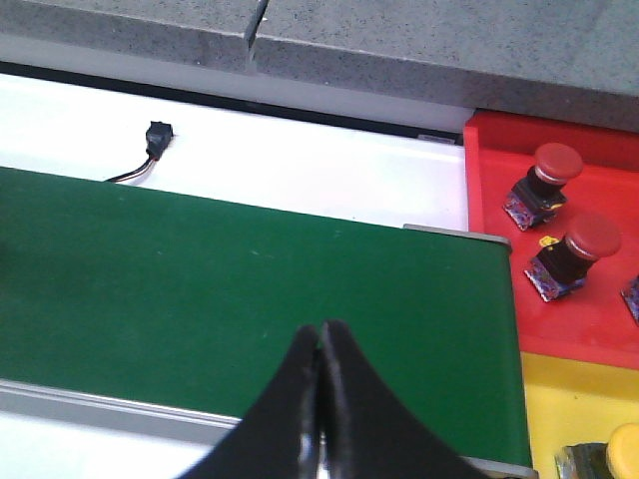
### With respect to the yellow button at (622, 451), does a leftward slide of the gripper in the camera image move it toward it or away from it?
Away from it

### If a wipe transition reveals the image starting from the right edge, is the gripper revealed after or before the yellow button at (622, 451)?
After

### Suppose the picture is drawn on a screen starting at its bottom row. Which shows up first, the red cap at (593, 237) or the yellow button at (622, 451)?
The yellow button

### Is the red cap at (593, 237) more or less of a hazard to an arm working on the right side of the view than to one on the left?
More

